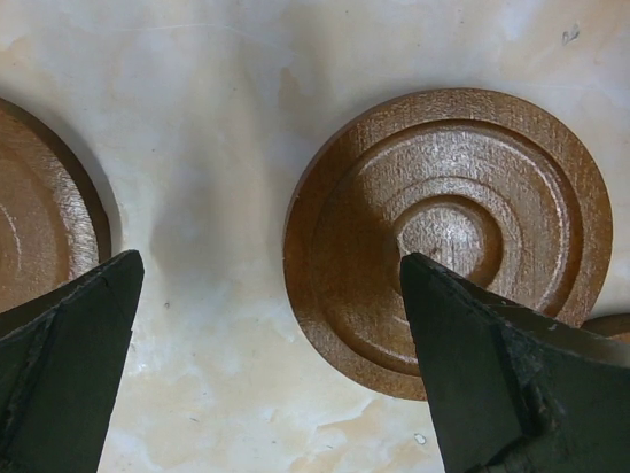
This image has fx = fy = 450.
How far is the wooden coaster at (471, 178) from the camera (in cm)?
14.6
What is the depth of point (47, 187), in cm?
14.8
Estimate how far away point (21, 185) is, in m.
0.148
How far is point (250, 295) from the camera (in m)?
0.165
